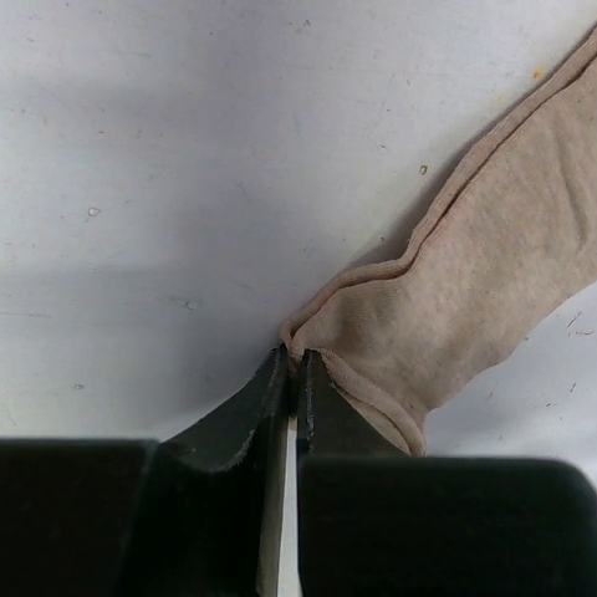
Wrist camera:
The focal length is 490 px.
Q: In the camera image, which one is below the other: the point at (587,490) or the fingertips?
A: the point at (587,490)
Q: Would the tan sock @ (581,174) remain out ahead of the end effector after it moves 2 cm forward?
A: yes
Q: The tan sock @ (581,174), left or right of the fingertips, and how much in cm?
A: right 8.6 cm
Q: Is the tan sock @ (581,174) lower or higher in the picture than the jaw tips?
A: higher
